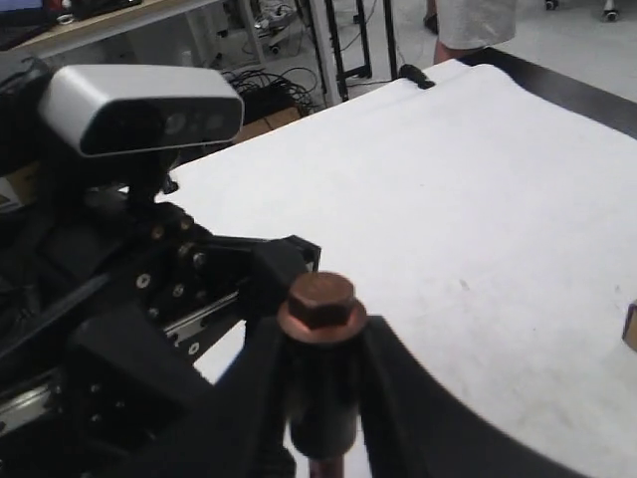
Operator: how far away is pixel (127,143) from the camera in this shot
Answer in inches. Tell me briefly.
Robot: Depth: 6.9 inches.
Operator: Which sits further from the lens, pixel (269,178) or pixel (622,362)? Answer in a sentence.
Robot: Pixel (269,178) is the farther one.
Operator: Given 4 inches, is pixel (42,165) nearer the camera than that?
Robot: No
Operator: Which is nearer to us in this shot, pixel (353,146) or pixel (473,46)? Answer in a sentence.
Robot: Pixel (353,146) is closer to the camera.
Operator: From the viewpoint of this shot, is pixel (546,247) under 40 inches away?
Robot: Yes
